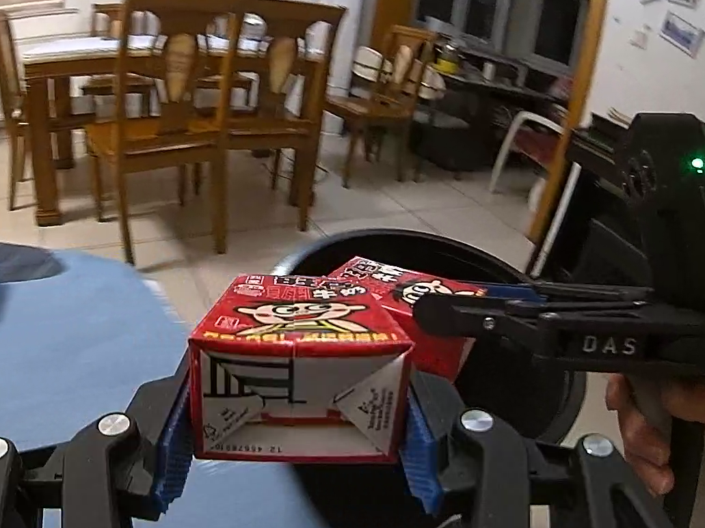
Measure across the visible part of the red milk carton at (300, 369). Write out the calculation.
Physical size ≈ 4.7 cm
Edges: (188, 368), (410, 370)
Size in pixels = √((410 − 188)² + (370 − 368)²) = 222 px
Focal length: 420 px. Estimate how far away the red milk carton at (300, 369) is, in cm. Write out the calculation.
Distance from the camera = focal length × physical size ÷ size in pixels = 420 × 4.7 ÷ 222 = 8.9 cm
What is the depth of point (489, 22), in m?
3.915
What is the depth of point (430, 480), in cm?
6.6
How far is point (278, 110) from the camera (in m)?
1.720
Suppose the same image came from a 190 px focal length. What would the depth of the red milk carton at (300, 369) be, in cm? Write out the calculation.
Distance from the camera = focal length × physical size ÷ size in pixels = 190 × 4.7 ÷ 222 = 4.0 cm
